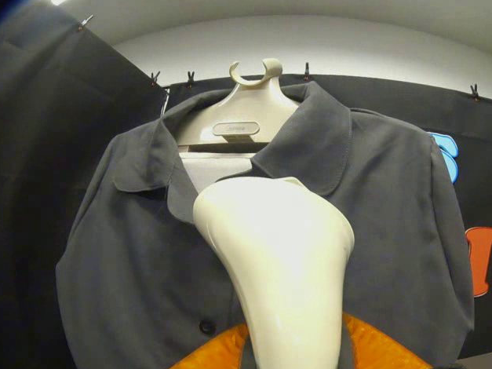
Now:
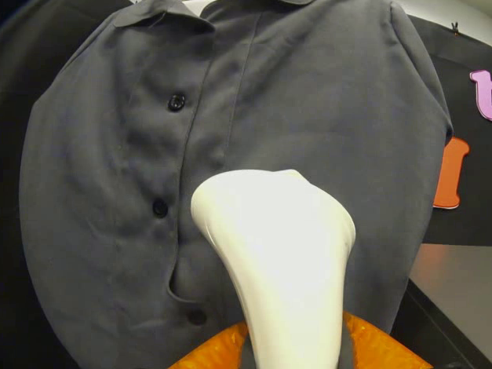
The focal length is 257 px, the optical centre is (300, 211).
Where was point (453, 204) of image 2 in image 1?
[483, 291]
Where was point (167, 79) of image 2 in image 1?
[189, 288]
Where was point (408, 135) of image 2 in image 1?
[429, 352]
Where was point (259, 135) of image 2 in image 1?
hidden
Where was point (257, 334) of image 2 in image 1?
on the gripper
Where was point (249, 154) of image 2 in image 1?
out of view
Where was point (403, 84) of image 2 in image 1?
[435, 297]
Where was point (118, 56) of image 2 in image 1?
[128, 232]
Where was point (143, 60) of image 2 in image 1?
[158, 253]
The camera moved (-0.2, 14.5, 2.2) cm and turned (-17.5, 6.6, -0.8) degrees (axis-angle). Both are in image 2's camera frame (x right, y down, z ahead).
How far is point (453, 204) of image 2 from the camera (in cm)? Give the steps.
Match in image 1: (483, 291)
Lens distortion: too large to triangulate
Estimated depth ≈ 94.6 cm
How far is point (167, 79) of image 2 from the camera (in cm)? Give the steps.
Match in image 1: (189, 288)
Lens distortion: too large to triangulate
Estimated depth ≈ 17.5 cm
